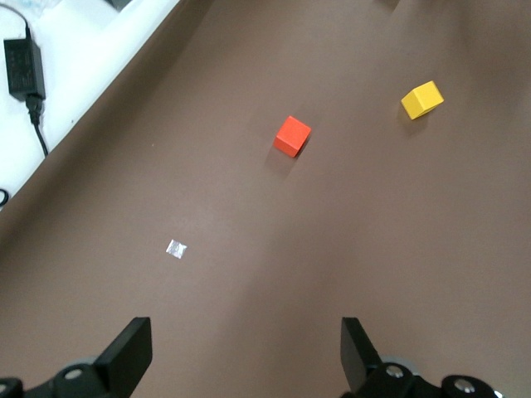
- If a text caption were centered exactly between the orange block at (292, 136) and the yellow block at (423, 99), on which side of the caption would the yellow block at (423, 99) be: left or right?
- Right
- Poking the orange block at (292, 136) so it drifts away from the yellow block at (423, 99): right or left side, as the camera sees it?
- Right
